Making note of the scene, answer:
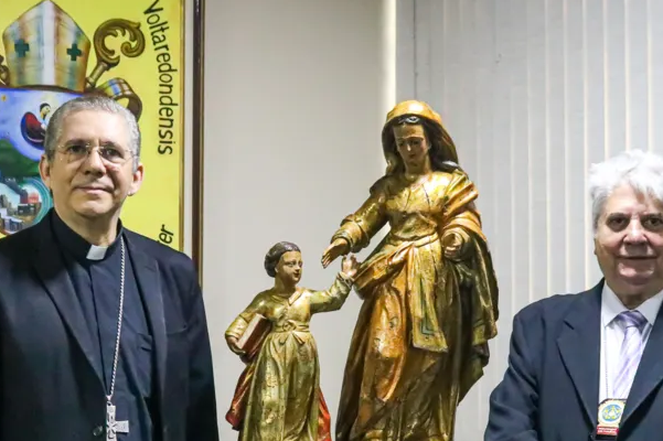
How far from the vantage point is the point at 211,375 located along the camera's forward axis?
2.41 metres

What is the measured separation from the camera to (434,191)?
276cm

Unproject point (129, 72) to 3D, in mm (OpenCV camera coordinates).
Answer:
(-635, -466, 3949)

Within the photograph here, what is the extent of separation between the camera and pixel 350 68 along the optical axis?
440 cm

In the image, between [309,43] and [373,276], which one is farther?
[309,43]

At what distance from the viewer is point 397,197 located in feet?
9.18

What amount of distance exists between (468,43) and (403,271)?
1654mm

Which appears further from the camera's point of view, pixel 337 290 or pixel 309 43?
pixel 309 43

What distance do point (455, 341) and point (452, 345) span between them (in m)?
0.01

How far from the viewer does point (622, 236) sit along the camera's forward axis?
7.68ft

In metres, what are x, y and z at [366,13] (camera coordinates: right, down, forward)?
(0.13, -0.73, 4.45)

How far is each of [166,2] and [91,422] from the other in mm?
2153

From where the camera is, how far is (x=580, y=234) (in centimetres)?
380

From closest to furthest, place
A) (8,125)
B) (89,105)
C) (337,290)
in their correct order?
1. (89,105)
2. (337,290)
3. (8,125)

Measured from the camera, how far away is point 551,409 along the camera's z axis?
2356mm

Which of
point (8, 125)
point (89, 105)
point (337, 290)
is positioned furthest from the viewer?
point (8, 125)

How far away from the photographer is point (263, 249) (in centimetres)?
416

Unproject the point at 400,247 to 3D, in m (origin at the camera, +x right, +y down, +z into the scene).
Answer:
(0.15, 0.06, 2.76)

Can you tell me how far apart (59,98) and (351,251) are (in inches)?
56.3

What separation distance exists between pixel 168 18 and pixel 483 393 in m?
1.59

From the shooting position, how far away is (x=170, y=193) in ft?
13.1

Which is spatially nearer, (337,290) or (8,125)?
(337,290)

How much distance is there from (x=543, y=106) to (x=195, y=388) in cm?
194
